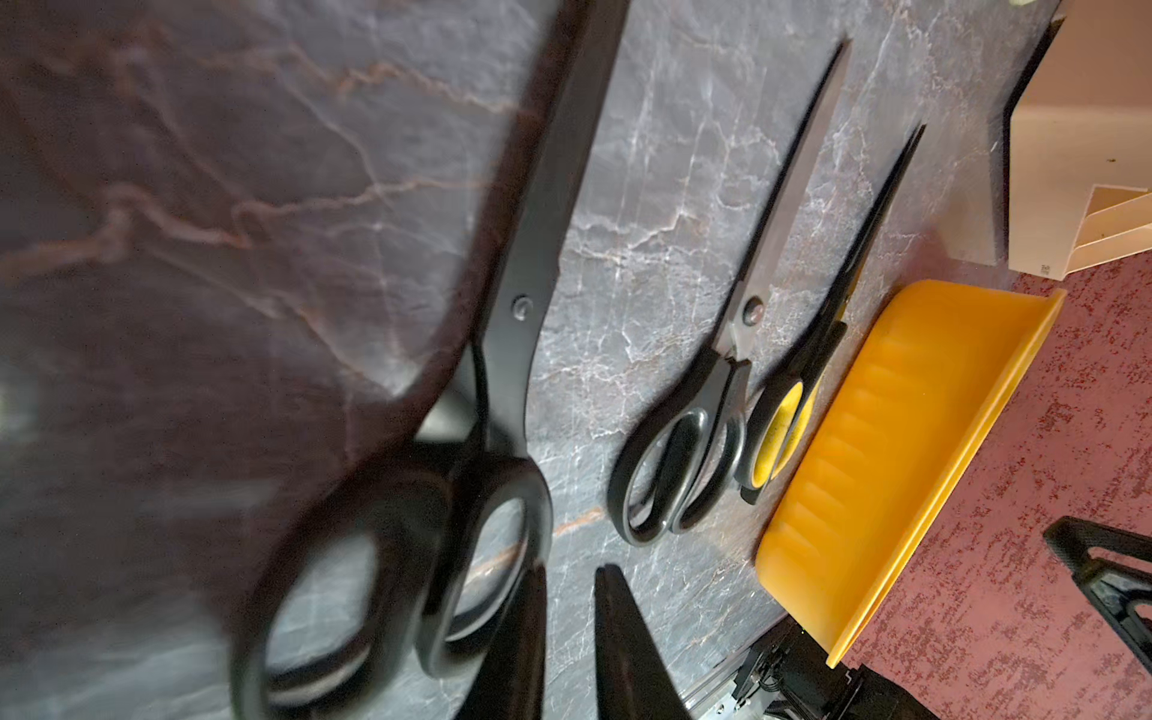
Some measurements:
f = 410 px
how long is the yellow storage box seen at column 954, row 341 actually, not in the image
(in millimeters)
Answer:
Approximately 211 millimeters.
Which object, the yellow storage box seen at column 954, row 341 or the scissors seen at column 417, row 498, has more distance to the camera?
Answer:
My answer is the yellow storage box.
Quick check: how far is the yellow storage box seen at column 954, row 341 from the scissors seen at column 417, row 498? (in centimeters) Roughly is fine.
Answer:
It's about 27 centimeters.
